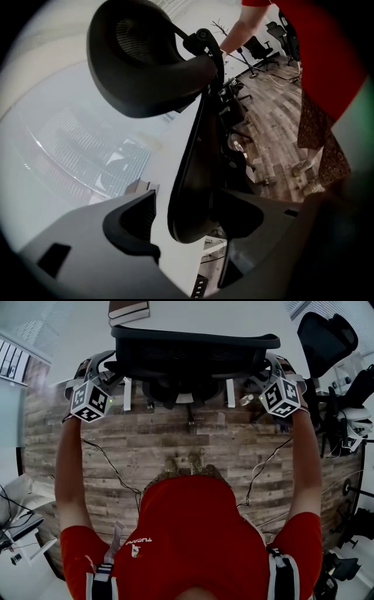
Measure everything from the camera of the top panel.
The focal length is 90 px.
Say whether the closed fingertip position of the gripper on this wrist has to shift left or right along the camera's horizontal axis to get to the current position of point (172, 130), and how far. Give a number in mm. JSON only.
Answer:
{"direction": "left", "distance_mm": 123}

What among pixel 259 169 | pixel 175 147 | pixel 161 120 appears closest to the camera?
pixel 175 147

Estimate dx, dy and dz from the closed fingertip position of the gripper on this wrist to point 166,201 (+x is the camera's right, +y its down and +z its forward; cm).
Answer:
(-7.2, 11.7, 14.4)

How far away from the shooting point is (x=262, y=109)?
110.9 cm

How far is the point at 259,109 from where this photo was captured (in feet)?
3.830

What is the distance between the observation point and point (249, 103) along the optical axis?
139.9cm

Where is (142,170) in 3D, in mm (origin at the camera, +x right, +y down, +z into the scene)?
(-363, 182, 673)

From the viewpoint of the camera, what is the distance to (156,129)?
3.133 feet

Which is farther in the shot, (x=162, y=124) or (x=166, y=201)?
(x=162, y=124)

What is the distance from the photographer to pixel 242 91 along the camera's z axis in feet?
5.561

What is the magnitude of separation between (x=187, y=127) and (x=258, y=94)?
1878 millimetres

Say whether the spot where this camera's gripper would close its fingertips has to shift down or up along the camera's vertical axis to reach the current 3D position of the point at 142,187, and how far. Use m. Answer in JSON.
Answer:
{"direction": "down", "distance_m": 0.097}

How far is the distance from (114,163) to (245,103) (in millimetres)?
2220

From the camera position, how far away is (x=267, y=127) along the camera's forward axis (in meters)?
0.950

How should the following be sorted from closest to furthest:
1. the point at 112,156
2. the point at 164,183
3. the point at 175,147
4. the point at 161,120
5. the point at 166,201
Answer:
the point at 166,201
the point at 164,183
the point at 175,147
the point at 112,156
the point at 161,120

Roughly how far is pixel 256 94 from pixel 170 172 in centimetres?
212.0

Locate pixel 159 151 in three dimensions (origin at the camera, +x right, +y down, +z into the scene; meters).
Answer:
(-0.201, 0.021, 0.638)

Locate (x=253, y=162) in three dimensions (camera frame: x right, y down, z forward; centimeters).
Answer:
(79.6, 16.7, 91.1)

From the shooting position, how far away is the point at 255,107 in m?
1.251

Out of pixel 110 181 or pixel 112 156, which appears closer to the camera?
pixel 110 181

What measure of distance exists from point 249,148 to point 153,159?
1166mm

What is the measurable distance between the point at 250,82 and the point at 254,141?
185.1 centimetres

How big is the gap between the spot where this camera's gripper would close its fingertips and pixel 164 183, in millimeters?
262

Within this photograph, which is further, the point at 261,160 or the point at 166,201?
the point at 261,160

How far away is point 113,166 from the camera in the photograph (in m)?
0.533

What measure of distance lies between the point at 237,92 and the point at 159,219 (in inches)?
72.98

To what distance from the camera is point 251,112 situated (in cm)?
127.7
